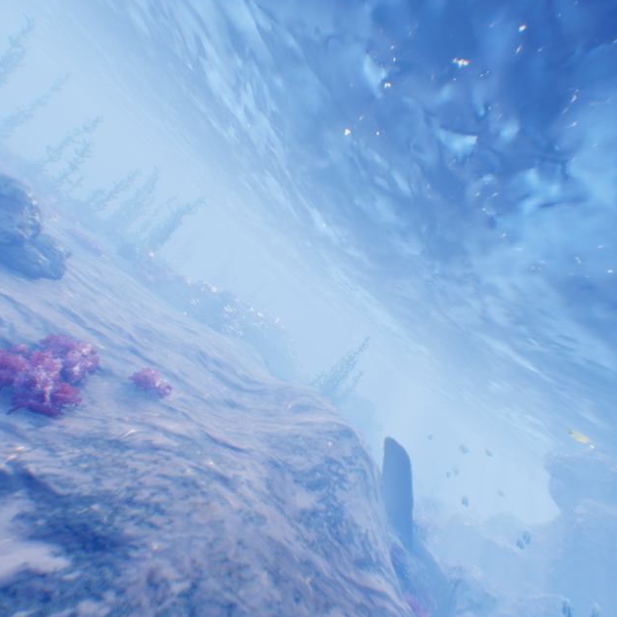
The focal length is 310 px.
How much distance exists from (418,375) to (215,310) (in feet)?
117

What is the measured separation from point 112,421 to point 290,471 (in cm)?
437

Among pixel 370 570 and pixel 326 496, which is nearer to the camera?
pixel 370 570

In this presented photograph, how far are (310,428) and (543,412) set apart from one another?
909 inches

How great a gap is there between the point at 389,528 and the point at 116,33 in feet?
120

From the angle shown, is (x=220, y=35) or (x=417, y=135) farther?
(x=220, y=35)

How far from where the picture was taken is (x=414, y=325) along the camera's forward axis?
29820mm

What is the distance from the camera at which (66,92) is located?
77739 millimetres

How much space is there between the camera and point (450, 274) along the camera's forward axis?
1741 cm

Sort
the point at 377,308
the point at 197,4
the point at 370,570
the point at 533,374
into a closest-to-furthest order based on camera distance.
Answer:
the point at 370,570 < the point at 197,4 < the point at 533,374 < the point at 377,308

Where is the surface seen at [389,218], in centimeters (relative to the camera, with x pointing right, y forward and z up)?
(442, 1715, 497)

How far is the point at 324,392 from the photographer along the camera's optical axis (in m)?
26.9

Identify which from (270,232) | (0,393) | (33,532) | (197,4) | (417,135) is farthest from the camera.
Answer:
(270,232)

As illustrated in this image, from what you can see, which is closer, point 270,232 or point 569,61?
point 569,61

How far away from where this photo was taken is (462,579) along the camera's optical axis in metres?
20.0

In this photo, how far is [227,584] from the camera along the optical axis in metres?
3.88

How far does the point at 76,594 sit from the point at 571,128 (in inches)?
485

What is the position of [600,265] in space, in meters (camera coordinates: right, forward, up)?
(9.49, 10.17, 1.41)

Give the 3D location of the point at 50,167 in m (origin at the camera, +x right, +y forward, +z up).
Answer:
(-33.71, 40.61, 18.43)

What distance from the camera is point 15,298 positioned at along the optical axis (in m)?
8.84

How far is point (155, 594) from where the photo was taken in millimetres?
3477

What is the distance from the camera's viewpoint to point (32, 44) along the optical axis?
5530cm

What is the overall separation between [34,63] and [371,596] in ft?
394
